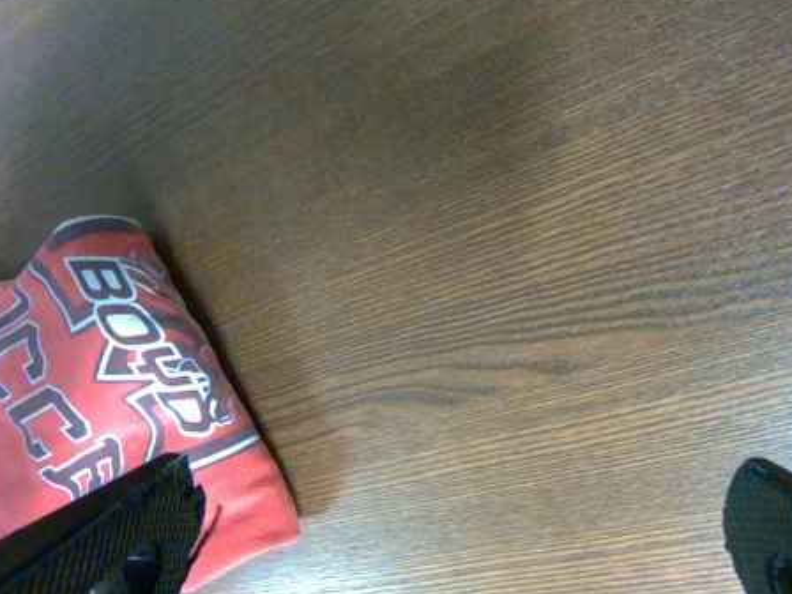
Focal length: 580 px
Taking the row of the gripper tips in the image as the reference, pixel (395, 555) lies below it.
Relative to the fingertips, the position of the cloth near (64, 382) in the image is higher.
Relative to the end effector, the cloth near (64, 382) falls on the left.
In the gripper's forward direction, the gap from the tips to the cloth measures 5.6 inches.
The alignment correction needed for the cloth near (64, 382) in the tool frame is 7.2 inches to the left and 3.2 inches down.
